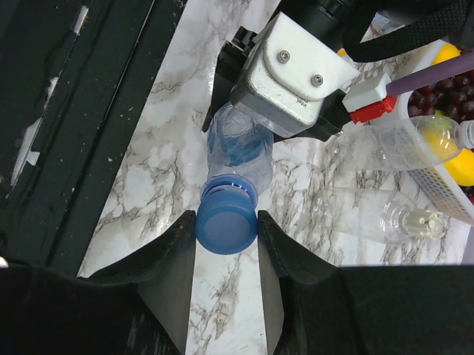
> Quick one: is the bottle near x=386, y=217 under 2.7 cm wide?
No.
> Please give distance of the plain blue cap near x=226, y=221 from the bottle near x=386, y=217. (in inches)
~10.9 in
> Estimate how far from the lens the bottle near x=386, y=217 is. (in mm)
344 mm.
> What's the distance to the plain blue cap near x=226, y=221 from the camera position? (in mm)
Depth: 136 mm.
